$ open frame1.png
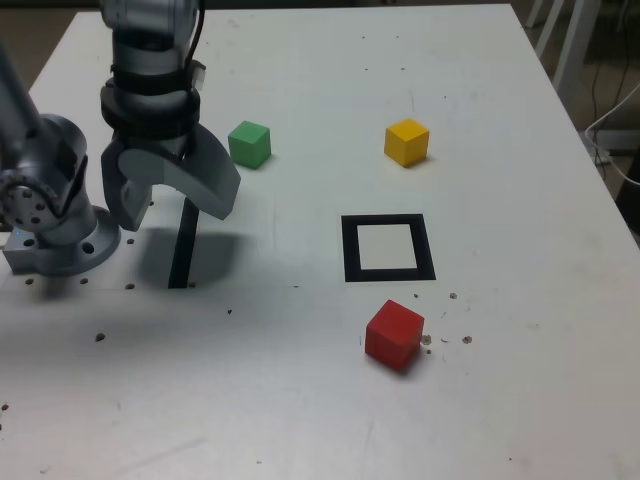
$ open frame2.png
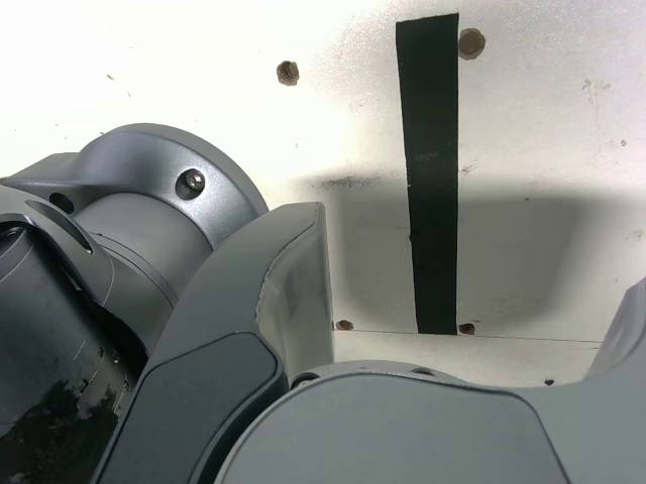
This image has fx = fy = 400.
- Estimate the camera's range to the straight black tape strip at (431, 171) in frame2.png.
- Roughly 158 millimeters
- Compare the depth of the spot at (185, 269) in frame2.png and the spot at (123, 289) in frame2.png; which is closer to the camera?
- The spot at (123, 289) in frame2.png
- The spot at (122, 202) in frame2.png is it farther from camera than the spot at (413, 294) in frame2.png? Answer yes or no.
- No
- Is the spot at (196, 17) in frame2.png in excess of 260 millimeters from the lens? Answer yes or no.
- No
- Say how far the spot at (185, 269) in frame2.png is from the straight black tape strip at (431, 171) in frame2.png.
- Roughly 107 millimeters
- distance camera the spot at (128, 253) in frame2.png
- Roughly 141 millimeters
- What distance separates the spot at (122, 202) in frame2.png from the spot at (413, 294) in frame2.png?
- Roughly 139 millimeters
